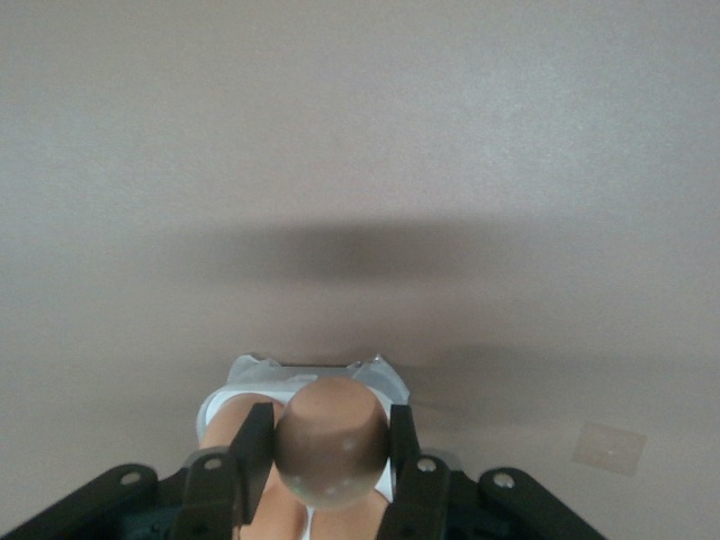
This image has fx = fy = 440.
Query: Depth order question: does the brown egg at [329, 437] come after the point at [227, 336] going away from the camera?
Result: No.
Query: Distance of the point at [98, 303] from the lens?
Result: 24.9 centimeters from the camera.
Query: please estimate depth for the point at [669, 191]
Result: 18.7 centimeters from the camera.
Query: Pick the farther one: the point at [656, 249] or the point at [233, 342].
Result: Farther: the point at [233, 342]
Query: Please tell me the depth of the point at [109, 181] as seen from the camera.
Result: Looks like 23.4 centimeters.
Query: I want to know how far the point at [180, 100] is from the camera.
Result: Roughly 21.9 centimeters from the viewpoint.
